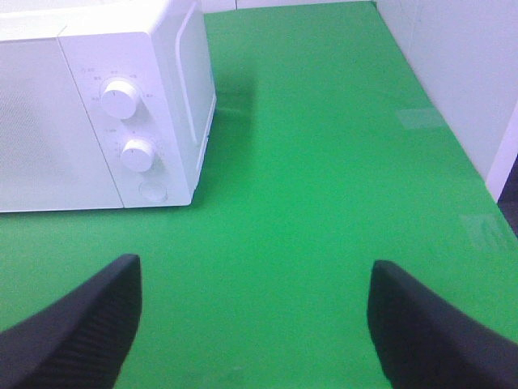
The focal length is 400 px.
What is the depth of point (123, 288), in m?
0.097
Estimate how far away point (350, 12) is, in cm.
108.4
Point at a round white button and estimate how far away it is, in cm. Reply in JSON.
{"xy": [119, 97], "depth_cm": 41.7}
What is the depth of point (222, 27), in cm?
106.0
